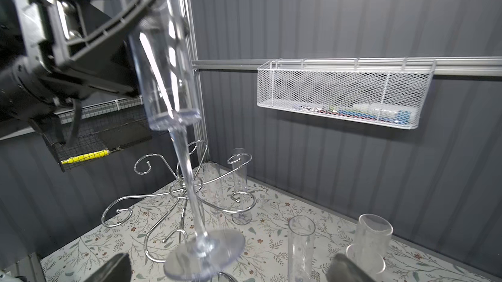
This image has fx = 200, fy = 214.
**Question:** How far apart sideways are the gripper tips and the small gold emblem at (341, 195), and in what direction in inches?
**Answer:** I can't find the small gold emblem in this picture.

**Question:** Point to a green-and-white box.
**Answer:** The camera can't see the green-and-white box from here.

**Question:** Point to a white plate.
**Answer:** This photo doesn't show any white plate.

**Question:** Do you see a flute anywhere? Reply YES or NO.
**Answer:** YES

